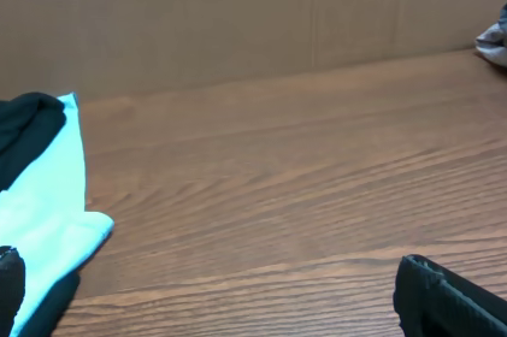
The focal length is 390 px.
Prompt: To reach the dark cloth at pixel (40, 324), how far do I go left or right, up or down, forward or back? Answer in millimeters. A rough figure will do.
Response: Approximately 119 mm to the left, 166 mm down and 111 mm forward.

